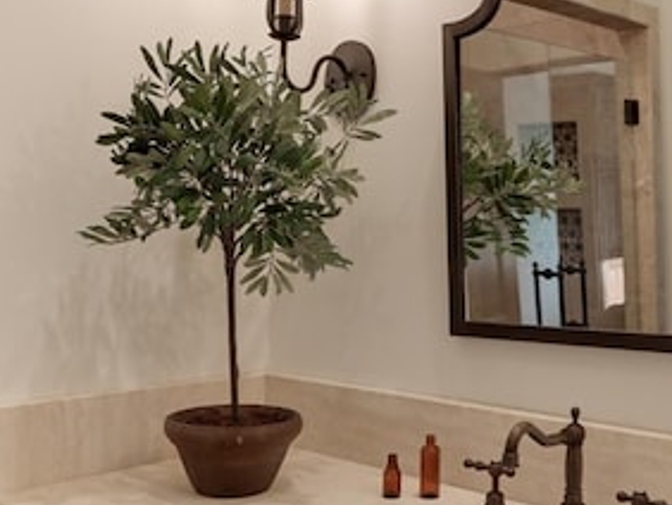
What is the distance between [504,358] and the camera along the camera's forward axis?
1.48m

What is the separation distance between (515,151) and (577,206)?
162 mm

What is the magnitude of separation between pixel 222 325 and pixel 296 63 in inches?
23.4

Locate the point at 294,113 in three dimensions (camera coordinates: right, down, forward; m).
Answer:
(-0.06, -0.23, 1.42)

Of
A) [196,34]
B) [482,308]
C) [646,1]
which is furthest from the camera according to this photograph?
[196,34]

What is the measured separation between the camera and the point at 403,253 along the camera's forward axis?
1.67 m

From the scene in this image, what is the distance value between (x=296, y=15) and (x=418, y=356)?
27.7 inches

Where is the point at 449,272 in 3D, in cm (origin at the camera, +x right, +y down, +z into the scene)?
(21, 4, 156)

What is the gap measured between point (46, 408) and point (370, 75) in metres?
0.87

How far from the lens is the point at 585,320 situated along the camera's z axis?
135 cm

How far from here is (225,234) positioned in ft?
4.83

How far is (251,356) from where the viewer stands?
1935 millimetres

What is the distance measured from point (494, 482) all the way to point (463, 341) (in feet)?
0.98

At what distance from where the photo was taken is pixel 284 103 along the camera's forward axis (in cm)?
142

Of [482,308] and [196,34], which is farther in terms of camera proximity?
[196,34]

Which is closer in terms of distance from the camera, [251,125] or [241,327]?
[251,125]

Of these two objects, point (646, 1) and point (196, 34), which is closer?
point (646, 1)

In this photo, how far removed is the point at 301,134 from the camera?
1.47 m

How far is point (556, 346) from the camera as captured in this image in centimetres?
140

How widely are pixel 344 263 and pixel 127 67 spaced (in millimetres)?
596

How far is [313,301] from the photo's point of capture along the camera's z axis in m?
1.85

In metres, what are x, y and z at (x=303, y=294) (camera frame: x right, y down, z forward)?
(-0.06, 0.09, 1.87)

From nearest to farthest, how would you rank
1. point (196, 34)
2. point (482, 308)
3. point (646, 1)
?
1. point (646, 1)
2. point (482, 308)
3. point (196, 34)
